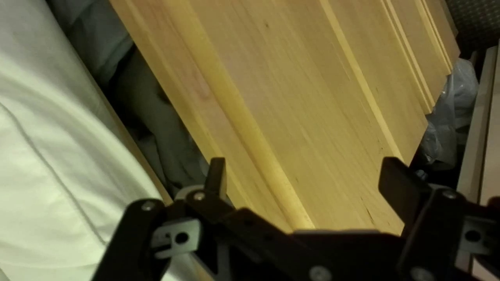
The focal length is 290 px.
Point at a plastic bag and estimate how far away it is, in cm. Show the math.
Location: (448, 119)
Endpoints: (436, 169), (462, 59)
Span in pixels = sqrt((462 - 436)**2 + (169 - 59)**2) = 113 px
Actual span ~ 35.8 cm
Depth = focal length * actual span / span in pixels = 290 * 35.8 / 113 = 91.9 cm
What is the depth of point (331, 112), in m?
0.279
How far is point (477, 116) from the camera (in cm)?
74.2
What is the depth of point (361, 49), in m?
0.413
